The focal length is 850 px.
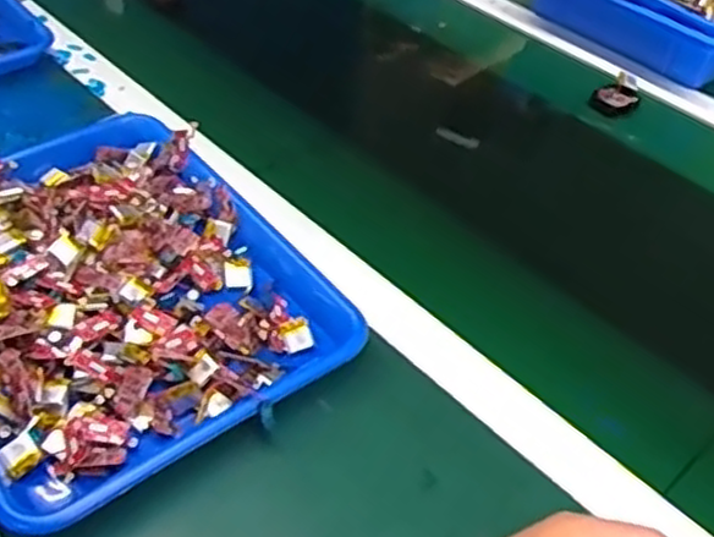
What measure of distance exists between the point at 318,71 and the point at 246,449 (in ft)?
5.662

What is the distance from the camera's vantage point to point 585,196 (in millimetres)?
1333

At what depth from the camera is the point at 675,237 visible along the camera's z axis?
4.129 feet

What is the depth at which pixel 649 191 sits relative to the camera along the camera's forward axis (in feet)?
4.173

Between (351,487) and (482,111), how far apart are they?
96.8 cm

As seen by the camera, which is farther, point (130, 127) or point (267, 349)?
point (130, 127)

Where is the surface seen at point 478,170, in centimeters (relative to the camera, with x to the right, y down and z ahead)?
(20.7, -16.7, 143.4)

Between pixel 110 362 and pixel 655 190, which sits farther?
pixel 655 190

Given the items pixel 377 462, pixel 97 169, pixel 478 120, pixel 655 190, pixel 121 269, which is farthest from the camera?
pixel 478 120

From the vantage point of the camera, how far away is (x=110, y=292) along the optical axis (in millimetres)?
587

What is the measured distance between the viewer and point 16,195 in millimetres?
612

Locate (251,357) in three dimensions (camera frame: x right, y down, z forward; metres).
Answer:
(-0.069, 0.058, 0.556)

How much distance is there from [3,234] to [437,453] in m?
0.334

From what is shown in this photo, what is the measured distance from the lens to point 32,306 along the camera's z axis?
0.553 meters

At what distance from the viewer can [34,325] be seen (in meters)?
0.543

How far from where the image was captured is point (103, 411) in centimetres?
52.2

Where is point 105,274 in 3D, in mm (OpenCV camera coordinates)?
(-173, 4, 588)

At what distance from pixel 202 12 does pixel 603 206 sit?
3.259 feet

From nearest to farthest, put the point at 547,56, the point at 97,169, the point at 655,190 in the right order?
the point at 97,169 → the point at 547,56 → the point at 655,190

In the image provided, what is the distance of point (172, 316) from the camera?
0.569 meters

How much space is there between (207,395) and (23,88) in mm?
424

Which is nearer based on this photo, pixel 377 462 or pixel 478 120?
pixel 377 462

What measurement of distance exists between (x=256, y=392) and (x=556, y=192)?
0.942m
